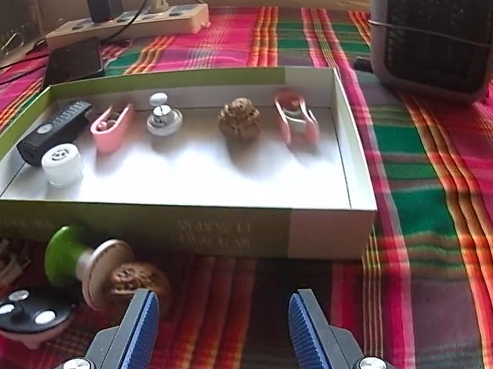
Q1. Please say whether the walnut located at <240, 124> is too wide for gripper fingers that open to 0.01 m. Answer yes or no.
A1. yes

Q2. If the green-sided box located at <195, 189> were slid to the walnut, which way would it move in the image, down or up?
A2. up

